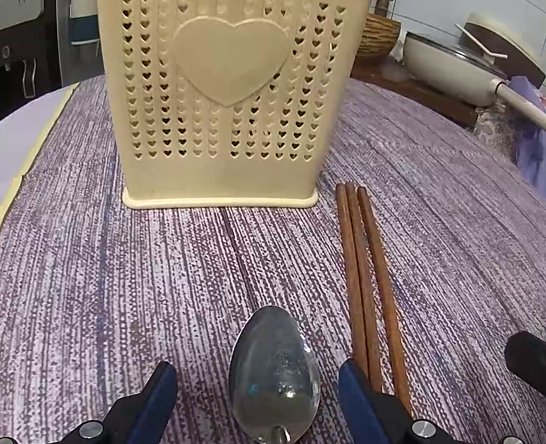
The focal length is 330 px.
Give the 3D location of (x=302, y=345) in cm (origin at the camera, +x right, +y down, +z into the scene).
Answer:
(1.1, 4.5, 11.5)

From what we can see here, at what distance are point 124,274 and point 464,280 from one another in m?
0.212

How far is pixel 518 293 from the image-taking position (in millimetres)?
192

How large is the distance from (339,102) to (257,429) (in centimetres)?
16.9

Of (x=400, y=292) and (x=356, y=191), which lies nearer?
(x=400, y=292)

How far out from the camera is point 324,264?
184mm

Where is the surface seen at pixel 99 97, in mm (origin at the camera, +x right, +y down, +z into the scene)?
(-222, -174, 367)

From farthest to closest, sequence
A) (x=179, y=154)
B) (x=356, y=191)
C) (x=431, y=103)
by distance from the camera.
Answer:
1. (x=431, y=103)
2. (x=356, y=191)
3. (x=179, y=154)

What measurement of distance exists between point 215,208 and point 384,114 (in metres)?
0.325

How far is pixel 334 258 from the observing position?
0.189 meters

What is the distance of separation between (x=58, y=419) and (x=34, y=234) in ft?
0.416

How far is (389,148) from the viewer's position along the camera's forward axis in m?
0.328

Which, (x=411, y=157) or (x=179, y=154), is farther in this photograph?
(x=411, y=157)

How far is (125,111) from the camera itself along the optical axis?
0.521ft

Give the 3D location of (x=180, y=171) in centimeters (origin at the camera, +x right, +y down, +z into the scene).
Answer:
(-5.6, -3.2, 19.3)

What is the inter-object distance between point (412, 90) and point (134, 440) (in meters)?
0.786

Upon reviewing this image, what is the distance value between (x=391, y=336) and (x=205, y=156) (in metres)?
0.143

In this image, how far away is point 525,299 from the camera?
0.187 m

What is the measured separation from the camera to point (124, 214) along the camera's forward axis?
19.7cm

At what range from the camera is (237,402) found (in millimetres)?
100

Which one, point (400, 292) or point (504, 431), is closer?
point (504, 431)

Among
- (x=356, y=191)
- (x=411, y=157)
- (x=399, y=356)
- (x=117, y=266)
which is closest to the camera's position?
(x=399, y=356)

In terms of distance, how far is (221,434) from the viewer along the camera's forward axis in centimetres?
10.4
